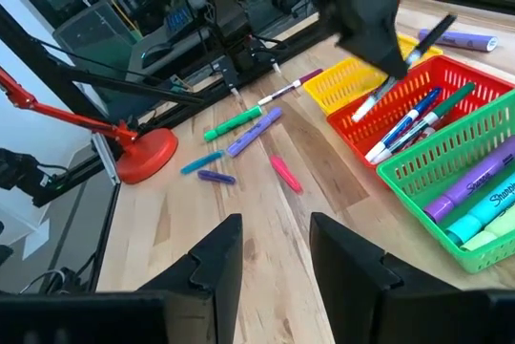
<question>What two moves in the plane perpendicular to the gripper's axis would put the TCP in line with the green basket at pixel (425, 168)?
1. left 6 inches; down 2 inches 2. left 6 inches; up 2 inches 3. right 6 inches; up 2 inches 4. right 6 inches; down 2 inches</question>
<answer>4.</answer>
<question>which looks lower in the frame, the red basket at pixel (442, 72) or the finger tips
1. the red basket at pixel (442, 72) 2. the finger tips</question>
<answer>2.</answer>
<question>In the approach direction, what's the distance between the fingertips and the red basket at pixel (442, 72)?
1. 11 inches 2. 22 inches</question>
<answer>1.</answer>
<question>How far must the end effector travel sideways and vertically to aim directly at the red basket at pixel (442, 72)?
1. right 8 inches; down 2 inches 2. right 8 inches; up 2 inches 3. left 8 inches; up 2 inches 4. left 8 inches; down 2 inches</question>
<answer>2.</answer>
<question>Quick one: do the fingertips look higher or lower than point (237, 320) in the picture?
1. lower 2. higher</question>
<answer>2.</answer>
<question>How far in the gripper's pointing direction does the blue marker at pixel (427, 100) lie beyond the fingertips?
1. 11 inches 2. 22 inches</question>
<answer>1.</answer>
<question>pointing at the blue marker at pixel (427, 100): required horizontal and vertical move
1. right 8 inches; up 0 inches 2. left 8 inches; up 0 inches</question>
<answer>1.</answer>
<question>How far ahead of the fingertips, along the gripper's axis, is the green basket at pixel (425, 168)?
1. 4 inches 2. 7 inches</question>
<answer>2.</answer>
